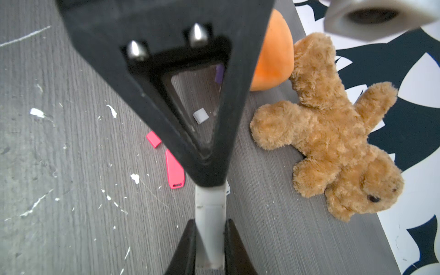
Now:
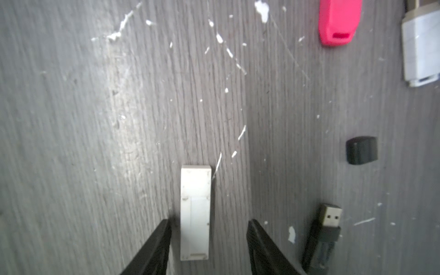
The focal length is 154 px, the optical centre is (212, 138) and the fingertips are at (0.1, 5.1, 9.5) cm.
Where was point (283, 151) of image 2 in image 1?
[158, 256]
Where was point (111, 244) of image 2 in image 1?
out of view
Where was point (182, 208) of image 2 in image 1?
out of view
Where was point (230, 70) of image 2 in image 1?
[117, 214]
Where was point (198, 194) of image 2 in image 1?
out of view
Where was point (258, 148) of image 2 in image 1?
[140, 260]
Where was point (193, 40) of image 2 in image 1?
[90, 202]
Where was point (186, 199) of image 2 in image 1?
out of view
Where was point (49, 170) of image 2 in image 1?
out of view
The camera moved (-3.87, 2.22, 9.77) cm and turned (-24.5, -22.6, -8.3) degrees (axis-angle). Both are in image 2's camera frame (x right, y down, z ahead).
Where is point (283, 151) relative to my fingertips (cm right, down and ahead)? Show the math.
In image 1: (158, 256)
Lens distortion: small
Without the rotation = (158, 256) rotated by (24.5, 22.6, 8.3) degrees = (217, 167)
Parallax in x = 217 − 283 = -66 px
Pixels from centre = 217 − 212 = 5 px
Depth = (focal length × move right − pixels from centre × move ahead) ÷ parallax = (154 × (-3.87) − 5 × 9.77) ÷ (-66) = (-595.98 − 48.85) ÷ (-66) = -644.83 ÷ (-66) = 9.8 cm
Right of the camera = (x − centre x) × depth ÷ focal length = (283 − 212) × 9.8 ÷ 154 = 4.5 cm
Down from the camera = (y − centre y) × depth ÷ focal length = (151 − 138) × 9.8 ÷ 154 = 0.8 cm
Offset = (right, down, depth) − fingertips = (4.5, 0.8, 9.8) − (0.1, 5.1, 9.5) = (4.4, -4.3, 0.3) cm
Between the fingers? no
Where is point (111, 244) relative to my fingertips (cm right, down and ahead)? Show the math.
In image 1: out of view, so can't triangulate
Depth ≈ 9.6 cm
Right of the camera ≈ -6.3 cm
Down from the camera ≈ 6.2 cm
Offset = (right, down, depth) − fingertips = (-6.3, 6.2, 9.6) − (0.1, 5.1, 9.5) = (-6.4, 1.1, 0.1) cm
Between the fingers? no
